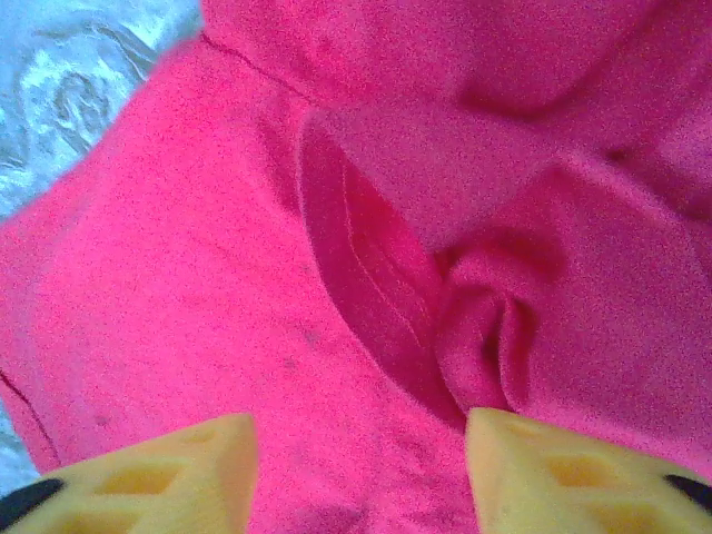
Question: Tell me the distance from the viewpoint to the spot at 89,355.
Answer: 29.2 cm

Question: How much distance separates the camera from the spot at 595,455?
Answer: 7.0 cm

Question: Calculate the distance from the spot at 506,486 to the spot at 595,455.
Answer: 1.5 cm

